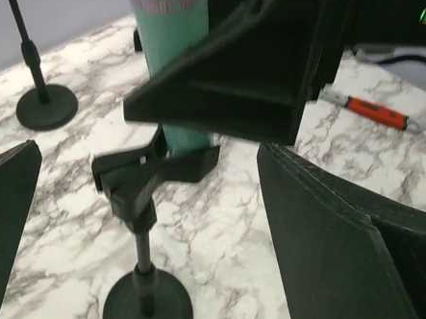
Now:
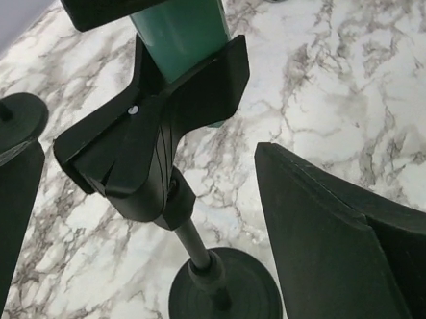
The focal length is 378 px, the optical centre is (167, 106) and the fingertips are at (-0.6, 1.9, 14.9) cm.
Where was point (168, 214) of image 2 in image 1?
[136, 223]
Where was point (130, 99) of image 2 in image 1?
[144, 152]
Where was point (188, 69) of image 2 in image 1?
[182, 151]
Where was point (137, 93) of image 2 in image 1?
[149, 151]
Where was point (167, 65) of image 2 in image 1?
[172, 144]
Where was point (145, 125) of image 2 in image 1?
[146, 170]
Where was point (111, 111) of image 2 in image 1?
[132, 155]
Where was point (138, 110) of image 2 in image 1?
[146, 161]
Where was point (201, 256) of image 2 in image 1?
[145, 263]
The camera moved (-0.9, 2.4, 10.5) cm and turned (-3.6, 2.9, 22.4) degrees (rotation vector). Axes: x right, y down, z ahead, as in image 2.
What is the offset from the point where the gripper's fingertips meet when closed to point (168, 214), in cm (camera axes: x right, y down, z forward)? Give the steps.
Match in image 1: (136, 223)
Lens distortion: too large to triangulate
Depth by eye ~ 17.2 cm
Right of the camera = (x - centre x) * depth / focal length = (168 - 167) * 17.2 / 378 = 0.0 cm
Down from the camera = (y - centre y) * depth / focal length = (214 - 106) * 17.2 / 378 = 4.9 cm
From the fingertips = (right, down, depth) - fingertips = (0.0, 4.9, 17.2) - (-0.6, 1.9, 14.9) = (0.6, 3.0, 2.3) cm
If I closed now, would that point be between the fingertips? no
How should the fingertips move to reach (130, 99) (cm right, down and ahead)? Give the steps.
Match in image 1: (144, 152)
Lens distortion: small
With the camera's turn undone = (144, 152) rotated by (3.6, -2.9, -22.4) degrees = (140, 138)
Disparity in y = 138 - 99 = 39 px
Pixels from centre = 138 - 106 = 32 px
Depth = (focal length * move down - pixels from centre * move ahead) / disparity = (378 * 2.4 - 32 * 10.5) / 39 = (907.2 - 336) / 39 = 571.2 / 39 = 14.6 cm
Right of the camera = (x - centre x) * depth / focal length = (130 - 167) * 14.6 / 378 = -1.4 cm
Down from the camera = (y - centre y) * depth / focal length = (99 - 106) * 14.6 / 378 = -0.3 cm
From the fingertips = (right, down, depth) - fingertips = (-1.4, -0.3, 14.6) - (-0.6, 1.9, 14.9) = (-0.8, -2.2, -0.3) cm
If I closed now, would that point be between the fingertips? maybe
